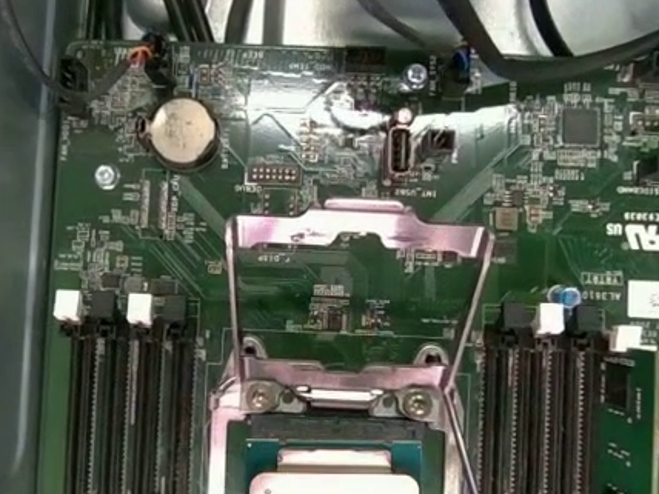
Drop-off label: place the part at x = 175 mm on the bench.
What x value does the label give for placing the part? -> The label gives an x value of 175 mm.
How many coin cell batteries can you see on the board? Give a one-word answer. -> One
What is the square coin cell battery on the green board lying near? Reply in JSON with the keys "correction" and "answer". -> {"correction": "The coin cell battery is round, not square.", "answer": "It is near the orange wires at the upper left of the board."}
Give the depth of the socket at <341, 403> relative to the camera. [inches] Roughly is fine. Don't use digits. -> Seven inches
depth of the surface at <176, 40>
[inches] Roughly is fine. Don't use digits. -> Eight inches
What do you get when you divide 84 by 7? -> Dividing 84 by 7 gives 12.
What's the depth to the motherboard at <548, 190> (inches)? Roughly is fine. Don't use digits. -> Eight inches
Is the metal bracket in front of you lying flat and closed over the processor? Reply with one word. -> No
